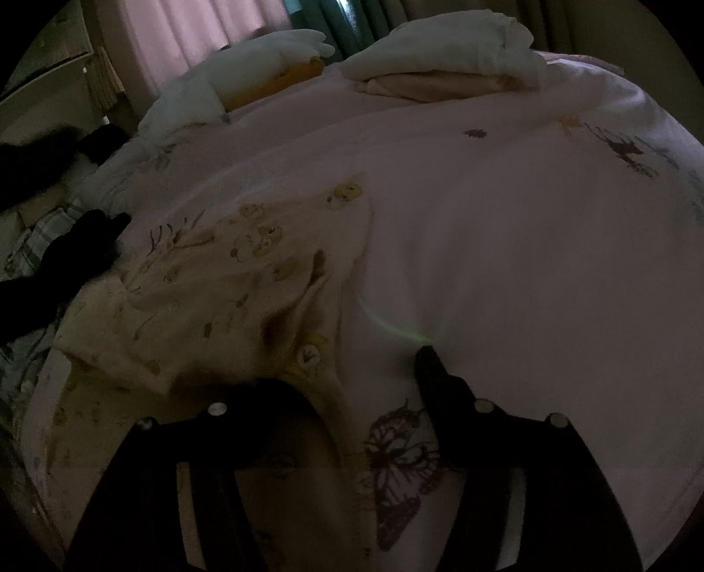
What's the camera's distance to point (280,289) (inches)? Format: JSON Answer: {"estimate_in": 5.3}
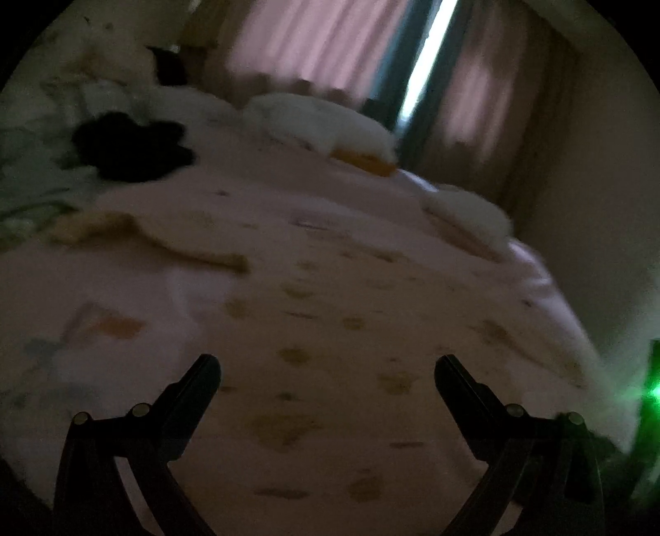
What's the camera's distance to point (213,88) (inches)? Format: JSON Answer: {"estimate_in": 44.5}
